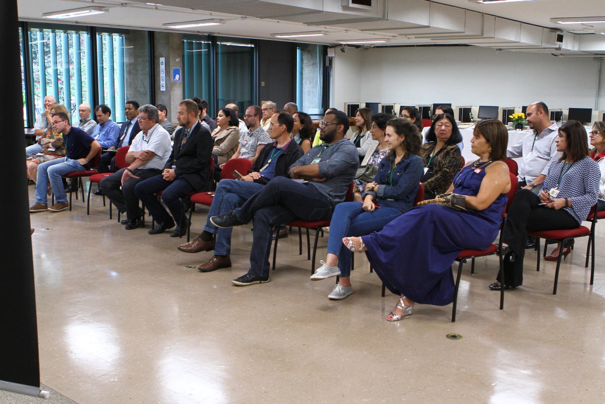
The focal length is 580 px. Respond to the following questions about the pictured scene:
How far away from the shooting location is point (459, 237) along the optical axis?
353 centimetres

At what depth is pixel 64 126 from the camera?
6758 mm

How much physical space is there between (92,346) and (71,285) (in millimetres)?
1171

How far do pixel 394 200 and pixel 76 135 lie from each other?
171 inches

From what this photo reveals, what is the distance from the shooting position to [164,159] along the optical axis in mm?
5949

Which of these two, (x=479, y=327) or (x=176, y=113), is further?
(x=176, y=113)

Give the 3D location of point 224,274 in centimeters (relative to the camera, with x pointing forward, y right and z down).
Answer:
(451, -61, 56)

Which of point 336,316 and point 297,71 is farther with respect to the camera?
point 297,71

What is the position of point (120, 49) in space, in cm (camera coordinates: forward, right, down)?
(1237, -388, -326)

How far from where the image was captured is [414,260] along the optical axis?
3.53 m

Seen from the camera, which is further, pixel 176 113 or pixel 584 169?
pixel 176 113

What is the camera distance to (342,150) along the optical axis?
4.36 metres

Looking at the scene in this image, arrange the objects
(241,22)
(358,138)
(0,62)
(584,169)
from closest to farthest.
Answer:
(0,62) < (584,169) < (358,138) < (241,22)

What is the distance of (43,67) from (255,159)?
7343 mm

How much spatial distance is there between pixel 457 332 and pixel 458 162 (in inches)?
69.8

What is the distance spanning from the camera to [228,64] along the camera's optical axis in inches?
561

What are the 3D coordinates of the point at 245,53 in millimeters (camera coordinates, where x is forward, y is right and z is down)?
(14562, -1426, -3739)

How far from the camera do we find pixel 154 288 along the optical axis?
414 cm

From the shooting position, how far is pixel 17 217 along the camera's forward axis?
5.17 ft

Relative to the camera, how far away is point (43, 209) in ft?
22.2

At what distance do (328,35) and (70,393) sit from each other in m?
11.3

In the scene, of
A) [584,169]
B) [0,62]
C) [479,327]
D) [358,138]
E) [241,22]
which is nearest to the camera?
[0,62]

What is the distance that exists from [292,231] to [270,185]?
192 cm
